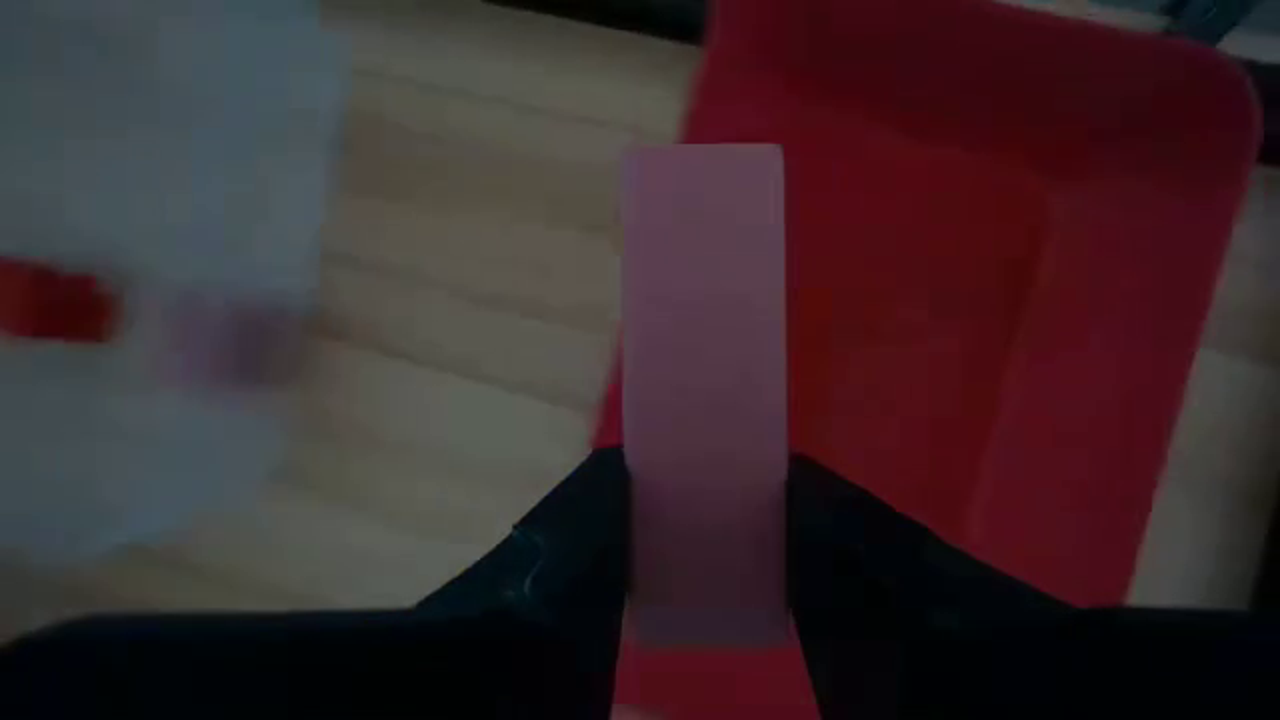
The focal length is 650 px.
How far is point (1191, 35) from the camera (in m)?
0.198
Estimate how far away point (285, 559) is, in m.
0.230
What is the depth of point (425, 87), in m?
0.230
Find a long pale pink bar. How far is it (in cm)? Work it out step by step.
Pixel: (705, 381)
Opposite edges: (700, 146), (708, 644)
Size in pixels = √((708 − 700)² + (644 − 146)²) = 498 px
Actual size ≈ 7.7 cm
Depth = focal length × actual size ÷ size in pixels = 650 × 7.7 ÷ 498 = 10.1 cm
